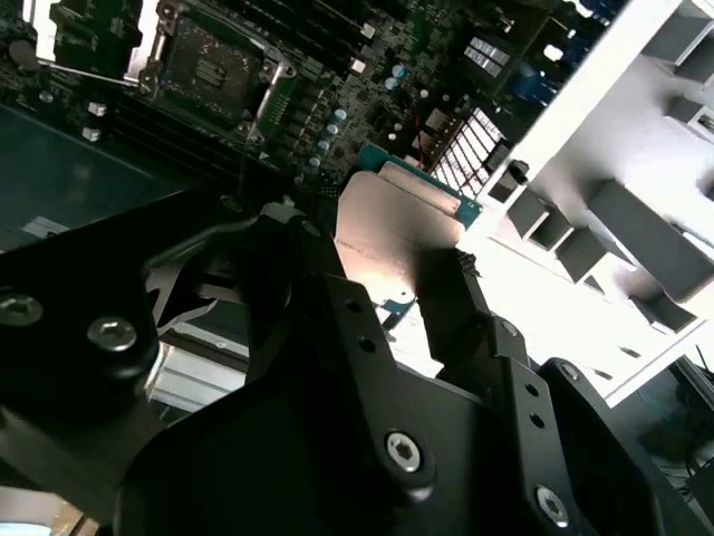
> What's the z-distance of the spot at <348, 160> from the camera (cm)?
about 34.1 cm
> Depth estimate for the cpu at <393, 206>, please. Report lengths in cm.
about 13.8 cm
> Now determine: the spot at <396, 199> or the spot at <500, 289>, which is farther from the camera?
the spot at <500, 289>
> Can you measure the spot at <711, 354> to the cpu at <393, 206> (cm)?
about 179.7 cm
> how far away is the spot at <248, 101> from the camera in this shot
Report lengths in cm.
about 31.5 cm
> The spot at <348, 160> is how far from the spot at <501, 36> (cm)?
about 14.1 cm
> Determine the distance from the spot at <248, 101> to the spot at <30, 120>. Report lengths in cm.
about 16.0 cm
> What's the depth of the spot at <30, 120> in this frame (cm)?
about 31.8 cm
